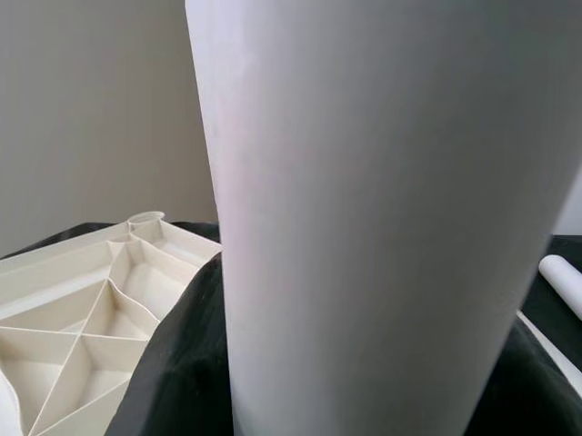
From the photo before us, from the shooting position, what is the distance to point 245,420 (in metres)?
0.060

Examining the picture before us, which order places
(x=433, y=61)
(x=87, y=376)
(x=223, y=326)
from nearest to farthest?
(x=433, y=61) → (x=223, y=326) → (x=87, y=376)

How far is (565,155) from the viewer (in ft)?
0.155

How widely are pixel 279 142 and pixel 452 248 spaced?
2.7 centimetres

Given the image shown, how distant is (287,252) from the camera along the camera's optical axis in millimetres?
53

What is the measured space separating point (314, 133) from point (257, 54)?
0.013 meters

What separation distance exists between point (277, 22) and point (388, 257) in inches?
1.29

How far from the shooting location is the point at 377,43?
0.133 feet

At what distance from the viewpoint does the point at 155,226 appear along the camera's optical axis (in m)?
0.506

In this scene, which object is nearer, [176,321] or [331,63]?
[331,63]

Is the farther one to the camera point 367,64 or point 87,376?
point 87,376

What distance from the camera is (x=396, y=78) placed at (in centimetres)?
4.1

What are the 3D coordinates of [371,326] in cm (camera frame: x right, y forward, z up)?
(1.2, 5.4, -1.7)

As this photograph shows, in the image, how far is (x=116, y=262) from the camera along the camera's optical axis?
0.426m

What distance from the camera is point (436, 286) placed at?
0.052 m

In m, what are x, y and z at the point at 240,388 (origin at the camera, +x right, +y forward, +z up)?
(-0.008, 0.060, -0.029)

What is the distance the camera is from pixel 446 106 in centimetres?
4.2

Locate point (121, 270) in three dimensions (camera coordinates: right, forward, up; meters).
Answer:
(-0.196, 0.422, -0.066)

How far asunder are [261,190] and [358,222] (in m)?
0.014

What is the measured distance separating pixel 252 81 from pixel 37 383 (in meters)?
0.306

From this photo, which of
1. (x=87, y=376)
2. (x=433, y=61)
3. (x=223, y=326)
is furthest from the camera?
(x=87, y=376)

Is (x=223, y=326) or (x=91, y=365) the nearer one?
(x=223, y=326)

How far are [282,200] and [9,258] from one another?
0.501 m
